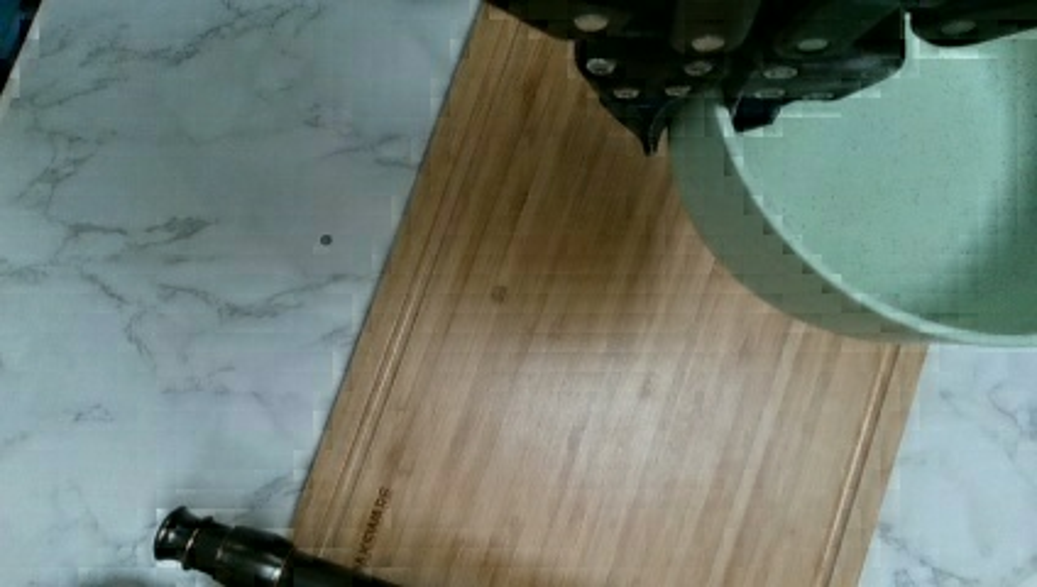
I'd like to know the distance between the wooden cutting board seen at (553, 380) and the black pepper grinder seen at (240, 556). 6.8 inches or so.
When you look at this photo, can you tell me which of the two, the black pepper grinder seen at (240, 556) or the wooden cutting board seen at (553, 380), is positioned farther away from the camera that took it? That would be the wooden cutting board.
